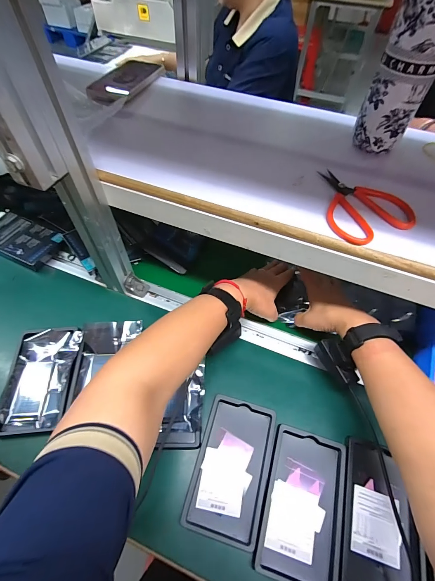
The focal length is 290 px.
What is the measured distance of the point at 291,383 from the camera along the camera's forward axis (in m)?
0.46

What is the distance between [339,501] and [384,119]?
489 mm

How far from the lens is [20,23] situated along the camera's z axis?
23.6 centimetres

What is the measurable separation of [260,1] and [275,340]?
85.1 cm

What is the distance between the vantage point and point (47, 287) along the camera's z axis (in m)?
0.53

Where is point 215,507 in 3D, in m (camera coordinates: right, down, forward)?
(-0.002, 0.273, 0.362)

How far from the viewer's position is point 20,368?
44.3cm

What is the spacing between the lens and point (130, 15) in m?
1.20

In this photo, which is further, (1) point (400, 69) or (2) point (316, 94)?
(2) point (316, 94)

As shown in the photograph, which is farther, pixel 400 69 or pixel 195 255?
pixel 195 255

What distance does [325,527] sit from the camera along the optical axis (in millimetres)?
352

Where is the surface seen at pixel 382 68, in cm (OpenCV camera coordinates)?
(19.8, -26.5, 34.3)

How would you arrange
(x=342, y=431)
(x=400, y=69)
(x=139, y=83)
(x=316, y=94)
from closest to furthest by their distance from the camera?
(x=400, y=69) < (x=342, y=431) < (x=139, y=83) < (x=316, y=94)

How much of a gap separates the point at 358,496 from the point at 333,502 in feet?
0.11

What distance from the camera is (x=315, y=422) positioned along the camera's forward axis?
1.405 ft

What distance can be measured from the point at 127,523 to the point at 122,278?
0.37 metres

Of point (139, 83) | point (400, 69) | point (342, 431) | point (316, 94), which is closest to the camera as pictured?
point (400, 69)

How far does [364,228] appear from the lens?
31.9 centimetres

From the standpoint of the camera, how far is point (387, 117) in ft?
1.21

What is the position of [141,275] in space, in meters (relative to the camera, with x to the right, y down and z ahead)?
(-0.153, -0.031, 0.578)

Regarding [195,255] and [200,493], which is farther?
[195,255]

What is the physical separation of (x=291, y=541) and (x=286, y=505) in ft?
0.11

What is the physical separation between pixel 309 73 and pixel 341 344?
266.6 cm
